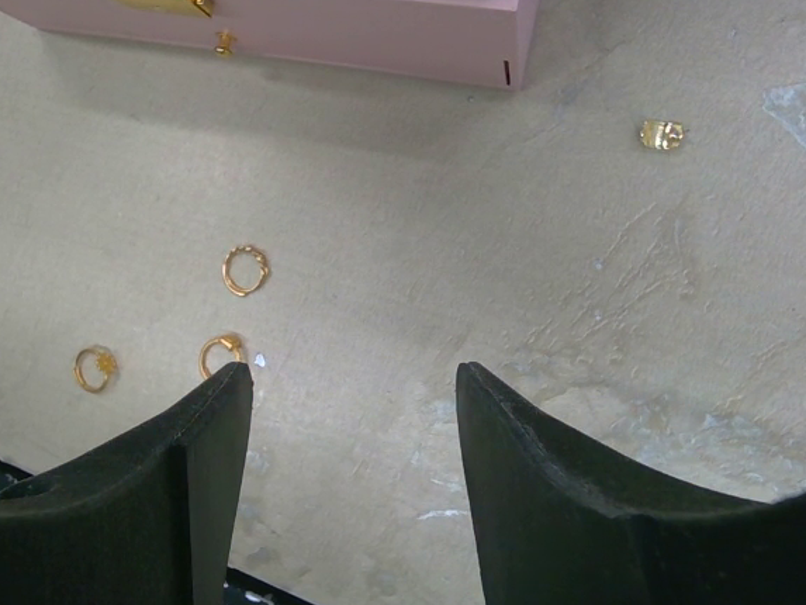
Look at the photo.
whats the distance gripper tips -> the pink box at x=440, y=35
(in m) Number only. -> 0.110
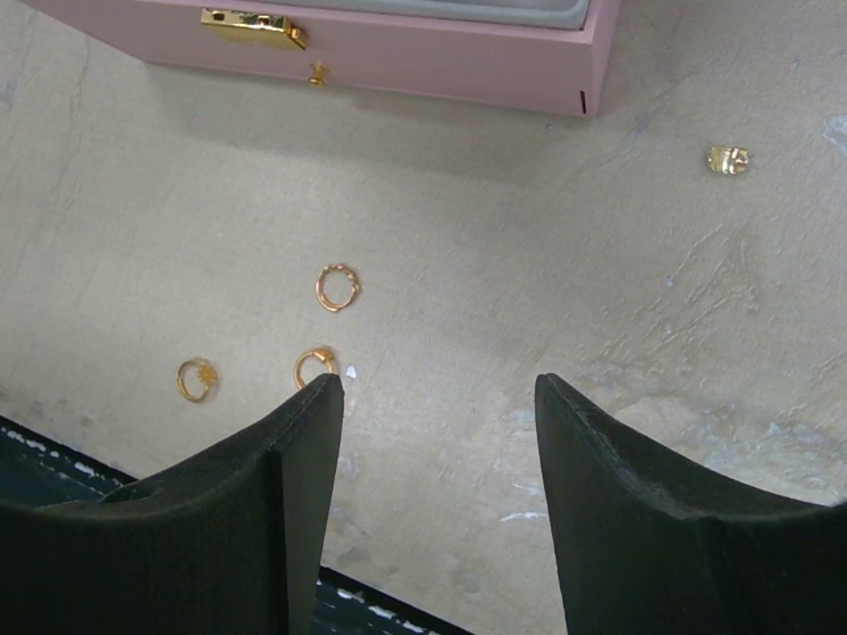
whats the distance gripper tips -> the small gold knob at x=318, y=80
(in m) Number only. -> 0.159
